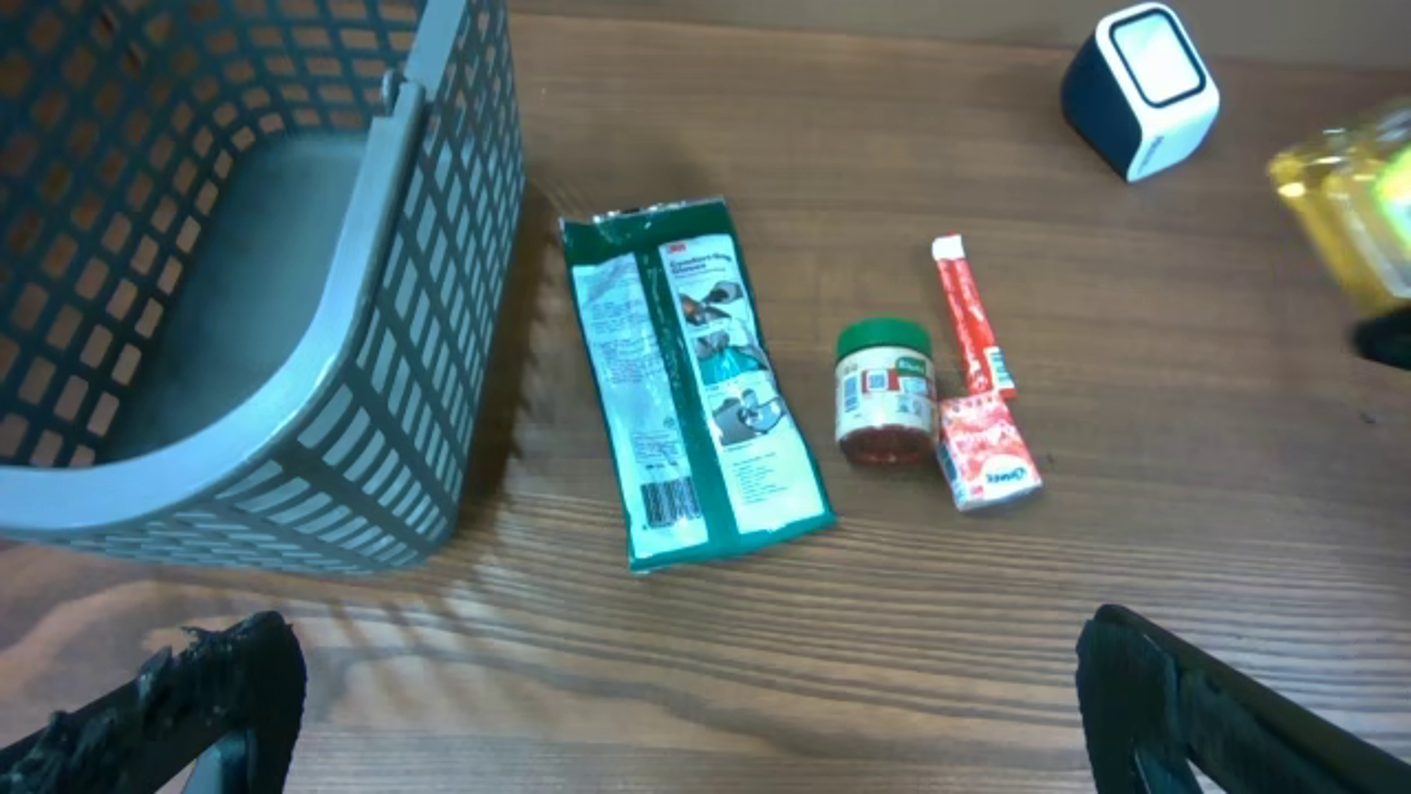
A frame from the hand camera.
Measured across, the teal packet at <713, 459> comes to 12 cm.
